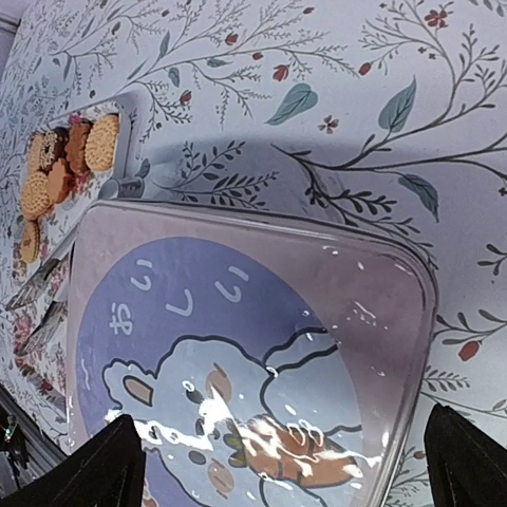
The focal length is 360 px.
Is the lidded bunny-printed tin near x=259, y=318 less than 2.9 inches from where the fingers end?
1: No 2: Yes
2
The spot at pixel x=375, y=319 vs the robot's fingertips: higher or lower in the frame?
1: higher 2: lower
1
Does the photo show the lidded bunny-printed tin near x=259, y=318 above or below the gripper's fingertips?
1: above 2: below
1
